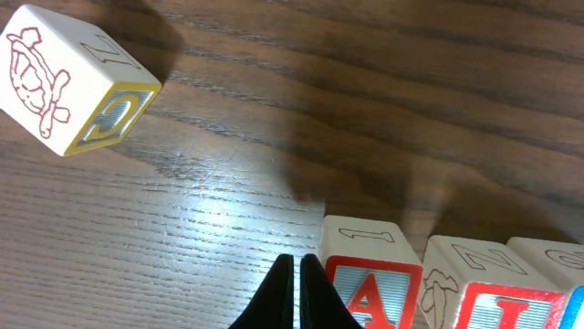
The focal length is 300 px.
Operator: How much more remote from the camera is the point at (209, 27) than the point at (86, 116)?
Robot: roughly 0.020 m
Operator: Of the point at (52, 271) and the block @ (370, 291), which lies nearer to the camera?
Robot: the block @ (370, 291)
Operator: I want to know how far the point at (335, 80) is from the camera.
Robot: roughly 0.104 m
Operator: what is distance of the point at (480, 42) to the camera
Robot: roughly 0.099 m
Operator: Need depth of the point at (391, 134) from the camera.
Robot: roughly 0.108 m
